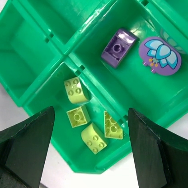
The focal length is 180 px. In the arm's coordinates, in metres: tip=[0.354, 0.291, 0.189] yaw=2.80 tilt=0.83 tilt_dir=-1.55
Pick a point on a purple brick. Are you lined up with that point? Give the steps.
Purple brick: at (118, 48)
Going straight down, the gripper lands at: (129, 89)
Error right in the picture ≈ -0.016 m
Error up in the picture ≈ 0.066 m
Picture right, in the arm's axes = (cos(yaw), sin(yaw)) = (cos(2.80), sin(2.80)) = (-0.942, 0.335)
Picture up, in the arm's axes = (-sin(yaw), cos(yaw)) = (-0.335, -0.942)
Move = error right × picture right + error up × picture up = -0.016 × (-0.942, 0.335) + 0.066 × (-0.335, -0.942) = (-0.007, -0.068) m
Goal = tip + move = (0.354, 0.291) + (-0.007, -0.068) = (0.347, 0.223) m
Length of the move = √((-0.007)² + (-0.068)²) = 0.068 m
Lined up (within 0.02 m)? 0.068 ≥ 0.02, so no
